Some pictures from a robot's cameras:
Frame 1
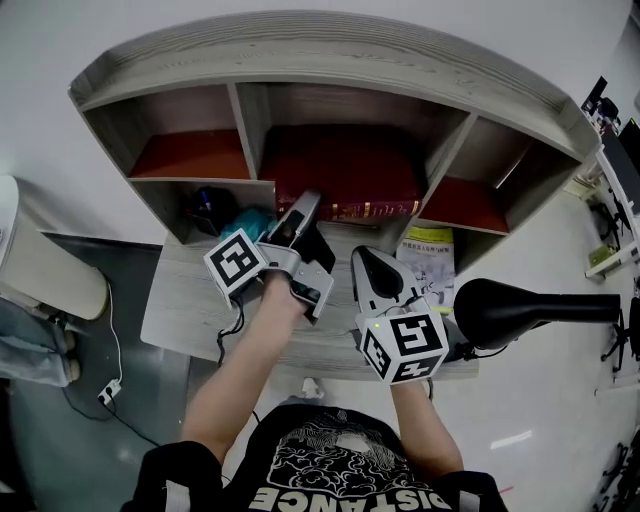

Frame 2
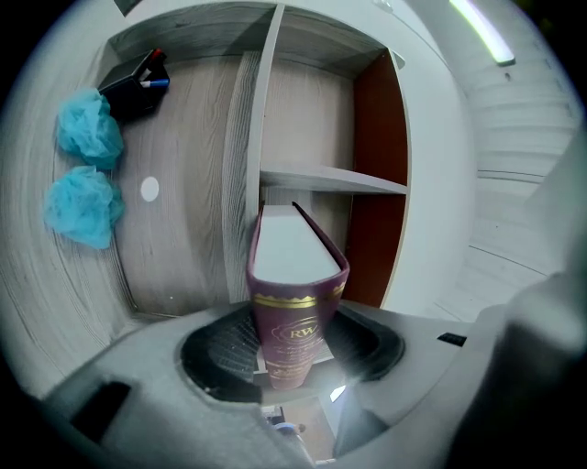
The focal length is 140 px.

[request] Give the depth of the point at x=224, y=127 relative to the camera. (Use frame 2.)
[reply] It's about 0.197 m away.
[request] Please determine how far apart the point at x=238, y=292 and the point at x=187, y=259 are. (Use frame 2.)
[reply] approx 0.122 m
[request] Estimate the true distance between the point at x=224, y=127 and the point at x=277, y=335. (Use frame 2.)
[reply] Around 0.300 m.
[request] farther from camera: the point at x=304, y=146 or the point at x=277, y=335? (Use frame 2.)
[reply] The point at x=304, y=146, I'd say.
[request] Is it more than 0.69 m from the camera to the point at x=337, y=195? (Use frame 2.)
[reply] no
